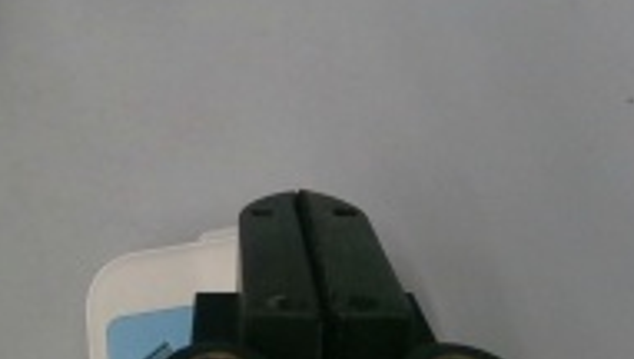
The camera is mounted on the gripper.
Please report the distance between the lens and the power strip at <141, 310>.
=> 16.0 cm
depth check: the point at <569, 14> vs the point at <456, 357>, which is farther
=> the point at <569, 14>
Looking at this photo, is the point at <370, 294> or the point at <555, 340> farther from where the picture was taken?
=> the point at <555, 340>
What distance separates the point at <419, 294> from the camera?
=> 19.0 cm
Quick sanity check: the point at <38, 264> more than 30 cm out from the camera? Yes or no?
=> no
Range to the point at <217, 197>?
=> 20.0 cm
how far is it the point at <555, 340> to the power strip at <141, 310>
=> 10.2 cm
